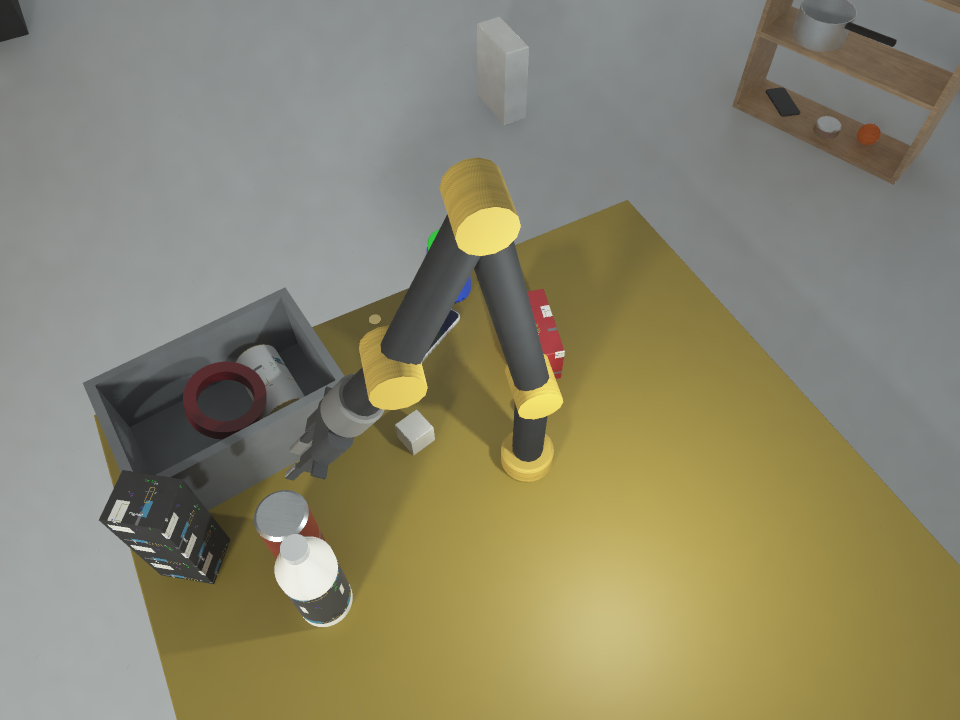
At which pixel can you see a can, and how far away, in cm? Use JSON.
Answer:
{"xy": [284, 519], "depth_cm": 89.4}

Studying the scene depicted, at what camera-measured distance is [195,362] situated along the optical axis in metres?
1.084

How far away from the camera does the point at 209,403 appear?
44.25 inches

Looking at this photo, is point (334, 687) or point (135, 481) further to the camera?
point (334, 687)

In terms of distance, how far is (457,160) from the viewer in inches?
99.78

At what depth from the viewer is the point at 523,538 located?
39.55 inches

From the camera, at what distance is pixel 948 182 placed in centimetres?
245.4

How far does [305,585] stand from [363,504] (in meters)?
0.217

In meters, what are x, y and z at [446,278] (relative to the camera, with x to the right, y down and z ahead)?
(-0.029, -0.071, 0.650)

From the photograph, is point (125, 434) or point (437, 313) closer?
point (437, 313)

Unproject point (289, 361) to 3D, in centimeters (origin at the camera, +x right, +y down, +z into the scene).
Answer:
(-29.8, 0.2, 116.6)

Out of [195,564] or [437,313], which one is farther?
[195,564]

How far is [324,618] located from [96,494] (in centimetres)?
121.7

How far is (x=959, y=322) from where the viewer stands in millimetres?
2133

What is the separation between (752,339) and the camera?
1185mm

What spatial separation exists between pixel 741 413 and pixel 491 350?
15.31 inches

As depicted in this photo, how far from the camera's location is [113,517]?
2.700 ft

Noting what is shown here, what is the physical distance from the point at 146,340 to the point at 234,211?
53.4cm

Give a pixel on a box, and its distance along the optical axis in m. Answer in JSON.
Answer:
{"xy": [166, 526], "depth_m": 0.825}
